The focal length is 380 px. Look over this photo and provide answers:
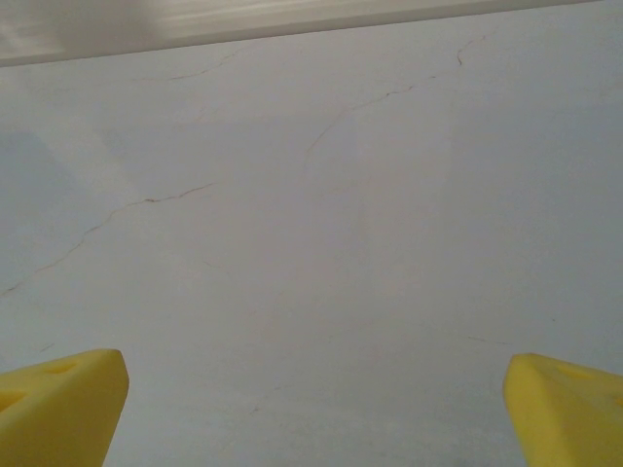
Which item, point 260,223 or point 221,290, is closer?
point 221,290

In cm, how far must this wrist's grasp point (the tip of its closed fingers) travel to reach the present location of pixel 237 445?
8.4

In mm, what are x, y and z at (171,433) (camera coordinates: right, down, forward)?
(-58, 85, 161)

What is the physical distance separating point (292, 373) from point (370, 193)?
113mm

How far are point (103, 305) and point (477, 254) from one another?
20.1 cm

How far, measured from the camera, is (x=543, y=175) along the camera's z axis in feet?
0.691

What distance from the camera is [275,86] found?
32.8cm

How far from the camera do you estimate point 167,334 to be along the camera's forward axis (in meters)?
0.192

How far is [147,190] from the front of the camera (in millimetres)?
269

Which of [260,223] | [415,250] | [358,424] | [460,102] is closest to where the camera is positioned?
[358,424]

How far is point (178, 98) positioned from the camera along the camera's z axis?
0.347 meters

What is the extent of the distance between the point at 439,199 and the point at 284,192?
93mm

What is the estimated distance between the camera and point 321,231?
216mm

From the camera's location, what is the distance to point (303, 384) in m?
0.163

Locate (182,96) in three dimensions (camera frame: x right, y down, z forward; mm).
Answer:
(-116, -125, 347)

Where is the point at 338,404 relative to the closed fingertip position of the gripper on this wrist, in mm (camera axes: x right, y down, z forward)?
(10, 36, 62)

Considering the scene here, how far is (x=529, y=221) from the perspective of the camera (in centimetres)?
19.4

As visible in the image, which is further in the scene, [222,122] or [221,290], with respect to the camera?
[222,122]

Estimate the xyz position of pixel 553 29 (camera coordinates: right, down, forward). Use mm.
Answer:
(195, -164, 304)

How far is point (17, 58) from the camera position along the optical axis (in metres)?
0.518

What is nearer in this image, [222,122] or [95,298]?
[95,298]

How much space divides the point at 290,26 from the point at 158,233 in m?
0.296

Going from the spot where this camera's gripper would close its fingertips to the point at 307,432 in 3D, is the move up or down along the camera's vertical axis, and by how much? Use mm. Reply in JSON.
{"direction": "down", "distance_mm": 45}

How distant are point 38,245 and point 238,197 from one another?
0.458ft

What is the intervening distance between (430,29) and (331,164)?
191mm

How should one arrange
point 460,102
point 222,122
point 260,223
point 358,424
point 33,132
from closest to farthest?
point 358,424
point 260,223
point 460,102
point 222,122
point 33,132

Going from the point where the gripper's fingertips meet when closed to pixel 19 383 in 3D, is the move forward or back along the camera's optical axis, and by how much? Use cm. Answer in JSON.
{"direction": "back", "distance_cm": 2.2}
